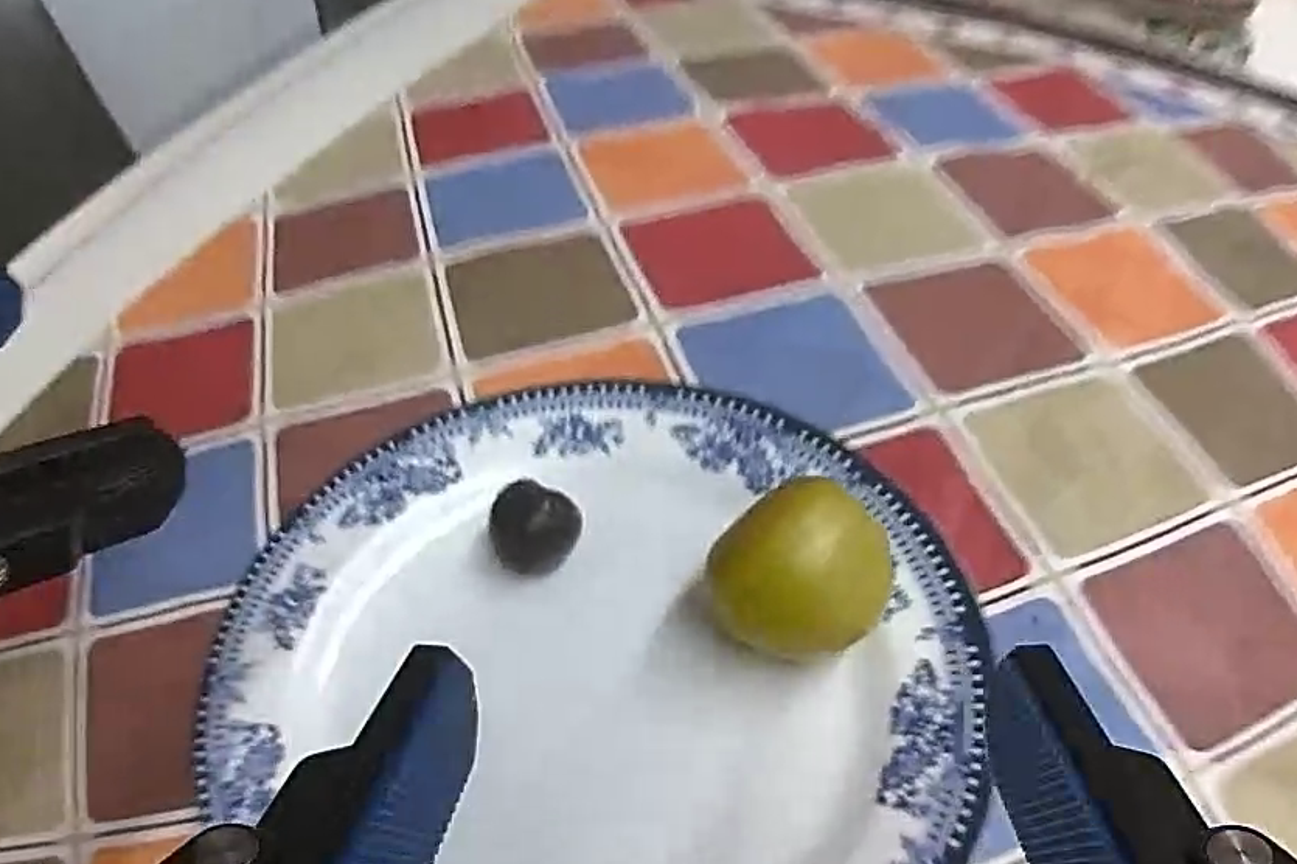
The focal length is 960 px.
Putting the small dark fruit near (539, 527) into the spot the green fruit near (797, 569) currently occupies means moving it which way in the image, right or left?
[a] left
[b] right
b
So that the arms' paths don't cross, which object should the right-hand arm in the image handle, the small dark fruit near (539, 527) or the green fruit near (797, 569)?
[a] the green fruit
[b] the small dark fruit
a
